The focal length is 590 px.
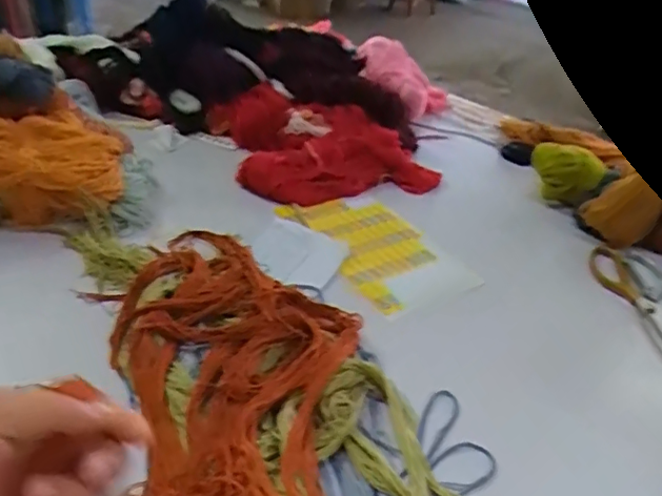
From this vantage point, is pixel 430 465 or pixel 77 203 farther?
pixel 77 203

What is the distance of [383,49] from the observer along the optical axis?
3.556 ft

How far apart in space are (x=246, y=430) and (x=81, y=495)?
0.18m

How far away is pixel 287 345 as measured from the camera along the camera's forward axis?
55.5 cm

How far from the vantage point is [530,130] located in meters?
1.08

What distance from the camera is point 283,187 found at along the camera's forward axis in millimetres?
804

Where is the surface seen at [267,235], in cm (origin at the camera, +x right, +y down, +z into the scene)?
(-7.9, -1.5, 74.0)

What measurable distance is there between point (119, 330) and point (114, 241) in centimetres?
15.4

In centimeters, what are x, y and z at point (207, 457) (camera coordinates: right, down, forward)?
(-9.7, 16.5, 46.2)

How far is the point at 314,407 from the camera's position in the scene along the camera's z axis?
0.51 metres

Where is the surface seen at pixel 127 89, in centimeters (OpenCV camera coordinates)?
(-34.1, -26.6, 98.8)

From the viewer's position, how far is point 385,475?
1.549ft

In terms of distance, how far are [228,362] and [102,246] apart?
236 mm

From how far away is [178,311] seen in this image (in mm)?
580

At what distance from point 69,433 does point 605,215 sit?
0.72m

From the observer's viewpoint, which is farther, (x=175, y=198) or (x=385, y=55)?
(x=385, y=55)

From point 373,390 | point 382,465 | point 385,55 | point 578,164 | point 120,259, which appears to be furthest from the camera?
point 385,55

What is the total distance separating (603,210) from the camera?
0.80m

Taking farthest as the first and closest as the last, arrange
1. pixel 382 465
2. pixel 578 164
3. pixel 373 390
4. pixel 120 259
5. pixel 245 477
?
pixel 578 164 → pixel 120 259 → pixel 373 390 → pixel 382 465 → pixel 245 477

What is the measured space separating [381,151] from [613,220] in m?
0.34

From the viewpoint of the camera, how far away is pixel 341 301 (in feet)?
2.18

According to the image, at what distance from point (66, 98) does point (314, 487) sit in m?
0.65

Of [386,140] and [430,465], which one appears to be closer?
[430,465]
